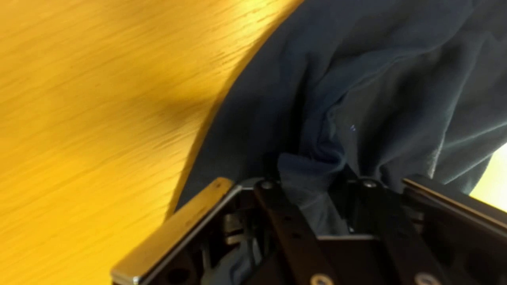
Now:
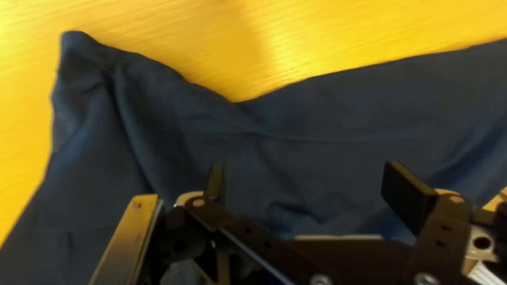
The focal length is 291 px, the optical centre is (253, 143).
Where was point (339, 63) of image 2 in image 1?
out of view
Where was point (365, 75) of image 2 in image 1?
out of view
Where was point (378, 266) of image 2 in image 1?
on the gripper
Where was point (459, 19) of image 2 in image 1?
out of view
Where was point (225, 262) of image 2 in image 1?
on the gripper
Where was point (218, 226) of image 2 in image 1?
on the gripper
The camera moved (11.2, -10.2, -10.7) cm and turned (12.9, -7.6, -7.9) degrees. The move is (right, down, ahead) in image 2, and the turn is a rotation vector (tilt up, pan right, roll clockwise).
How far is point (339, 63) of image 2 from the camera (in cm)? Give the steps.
In image 1: out of view, so can't triangulate
Depth ≈ 25.9 cm
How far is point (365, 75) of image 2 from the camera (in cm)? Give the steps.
In image 1: out of view, so can't triangulate
Depth ≈ 26.4 cm
